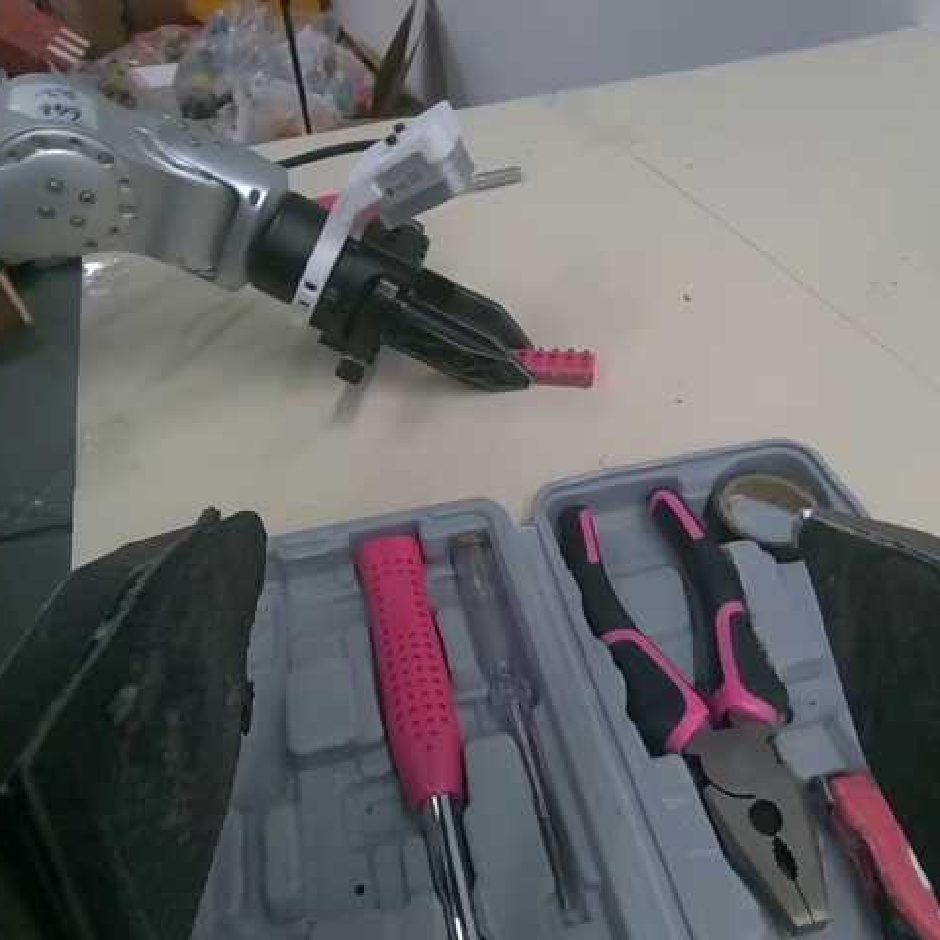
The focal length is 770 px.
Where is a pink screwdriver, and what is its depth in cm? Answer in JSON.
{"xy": [416, 686], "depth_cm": 24.0}
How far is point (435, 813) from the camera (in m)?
0.215
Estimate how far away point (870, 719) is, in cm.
8.3
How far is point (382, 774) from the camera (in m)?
0.232
